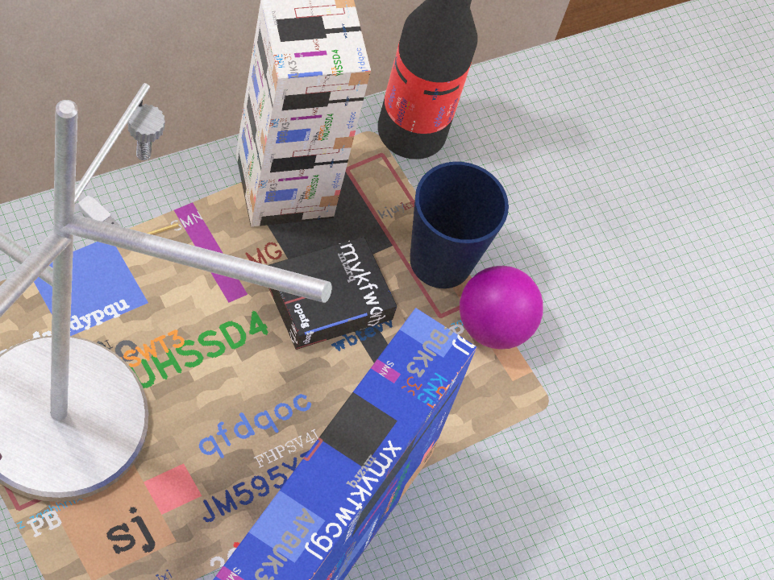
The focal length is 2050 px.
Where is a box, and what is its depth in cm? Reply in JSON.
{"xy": [348, 299], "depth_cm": 162.3}
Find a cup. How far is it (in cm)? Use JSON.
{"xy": [455, 214], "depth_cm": 166.6}
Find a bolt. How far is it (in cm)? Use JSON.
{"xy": [146, 129], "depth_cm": 133.7}
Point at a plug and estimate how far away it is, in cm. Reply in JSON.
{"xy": [95, 210], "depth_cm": 164.6}
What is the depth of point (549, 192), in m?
1.730
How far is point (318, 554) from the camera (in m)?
1.340
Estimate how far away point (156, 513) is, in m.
1.539
